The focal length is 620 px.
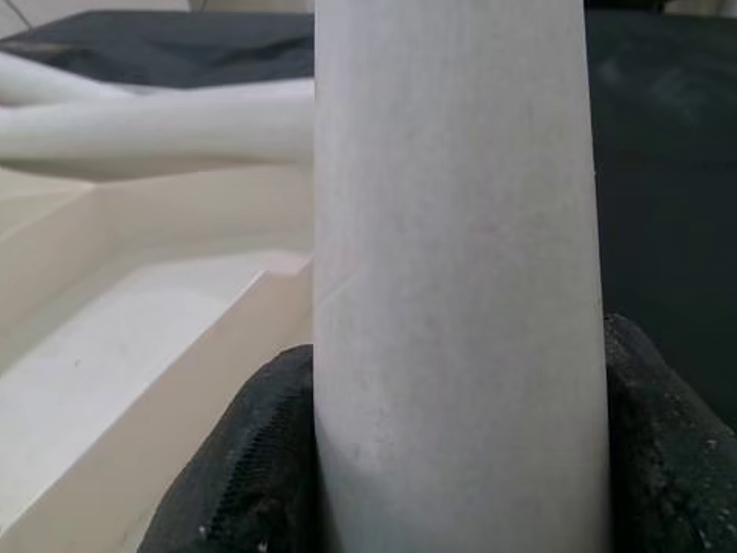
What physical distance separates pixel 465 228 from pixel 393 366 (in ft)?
0.051

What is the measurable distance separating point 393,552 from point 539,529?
0.049 feet

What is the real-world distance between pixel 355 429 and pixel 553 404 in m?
0.021

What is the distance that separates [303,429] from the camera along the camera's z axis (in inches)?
2.71

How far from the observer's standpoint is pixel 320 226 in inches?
2.81

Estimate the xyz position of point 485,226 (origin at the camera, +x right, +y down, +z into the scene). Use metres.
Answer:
(0.012, -0.005, 0.061)

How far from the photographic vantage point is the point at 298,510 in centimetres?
6.3

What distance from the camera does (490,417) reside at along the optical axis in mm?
60

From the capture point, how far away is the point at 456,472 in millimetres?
60

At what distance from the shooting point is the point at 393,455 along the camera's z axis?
62mm

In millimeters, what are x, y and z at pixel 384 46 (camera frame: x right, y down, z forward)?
(2, -24, 64)

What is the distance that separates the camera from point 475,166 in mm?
61

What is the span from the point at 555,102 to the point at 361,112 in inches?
0.80

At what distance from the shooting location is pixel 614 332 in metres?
0.077

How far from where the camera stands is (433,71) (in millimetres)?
62

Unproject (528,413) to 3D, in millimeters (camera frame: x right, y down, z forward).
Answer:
(16, 14, 61)

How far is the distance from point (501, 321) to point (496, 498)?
0.017 meters

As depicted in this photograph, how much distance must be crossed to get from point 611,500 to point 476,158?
0.132 feet
